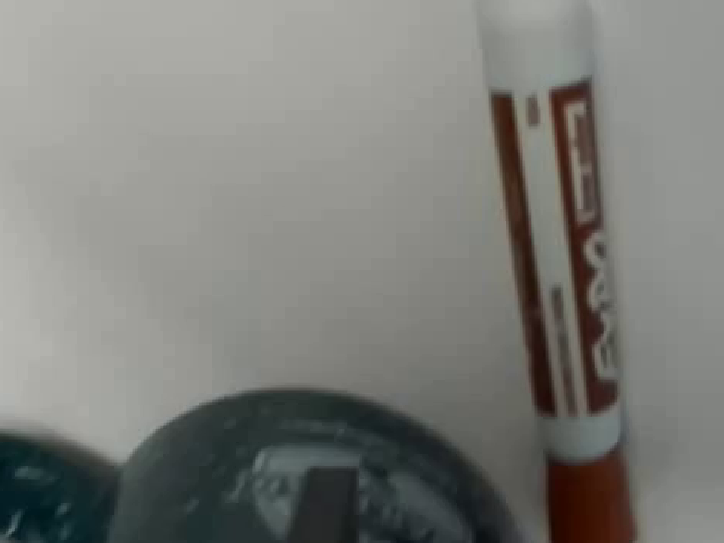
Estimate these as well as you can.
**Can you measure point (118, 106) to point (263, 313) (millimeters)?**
Approximately 48 mm

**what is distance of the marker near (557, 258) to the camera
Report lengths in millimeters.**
Approximately 218 mm

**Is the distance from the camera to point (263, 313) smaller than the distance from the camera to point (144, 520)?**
No

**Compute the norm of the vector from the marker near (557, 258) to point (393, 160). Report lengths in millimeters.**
Approximately 37 mm

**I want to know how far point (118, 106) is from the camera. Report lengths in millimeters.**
Approximately 217 mm

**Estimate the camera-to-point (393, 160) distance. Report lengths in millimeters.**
Approximately 216 mm

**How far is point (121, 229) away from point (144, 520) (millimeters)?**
Approximately 59 mm

